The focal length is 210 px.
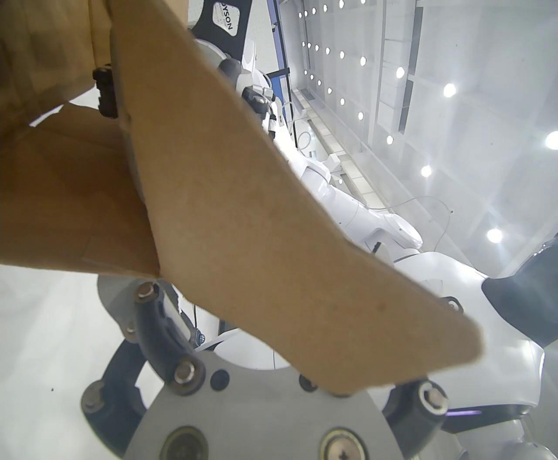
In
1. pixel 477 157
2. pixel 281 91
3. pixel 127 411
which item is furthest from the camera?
pixel 477 157

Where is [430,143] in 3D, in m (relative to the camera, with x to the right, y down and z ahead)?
(3.027, -1.653, 3.692)

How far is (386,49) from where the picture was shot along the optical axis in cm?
388.9

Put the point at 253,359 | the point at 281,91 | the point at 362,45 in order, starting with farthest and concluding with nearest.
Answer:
the point at 362,45
the point at 281,91
the point at 253,359

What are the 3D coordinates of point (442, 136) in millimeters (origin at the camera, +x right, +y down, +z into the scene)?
(3046, -1680, 3432)

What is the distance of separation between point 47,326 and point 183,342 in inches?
8.61

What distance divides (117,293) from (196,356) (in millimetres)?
42

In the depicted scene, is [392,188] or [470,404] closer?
[470,404]

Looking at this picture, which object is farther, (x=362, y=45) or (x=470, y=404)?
(x=362, y=45)

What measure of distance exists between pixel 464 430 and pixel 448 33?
15.673 feet

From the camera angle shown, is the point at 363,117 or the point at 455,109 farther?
the point at 363,117

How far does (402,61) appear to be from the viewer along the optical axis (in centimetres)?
366.0

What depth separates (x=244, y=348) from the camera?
0.456 meters

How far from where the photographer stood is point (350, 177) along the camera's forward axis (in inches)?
228.91

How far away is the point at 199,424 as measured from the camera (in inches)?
1.91

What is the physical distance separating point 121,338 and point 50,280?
12.2 cm

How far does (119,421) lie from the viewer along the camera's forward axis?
0.191ft

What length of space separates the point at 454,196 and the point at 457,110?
1404 mm

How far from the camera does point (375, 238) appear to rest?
20.25 inches

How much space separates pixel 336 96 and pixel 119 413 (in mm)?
7241

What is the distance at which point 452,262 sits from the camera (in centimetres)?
37.8

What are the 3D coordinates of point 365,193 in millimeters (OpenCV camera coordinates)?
(2596, -1050, 5447)

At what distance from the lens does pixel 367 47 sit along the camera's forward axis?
425.7cm
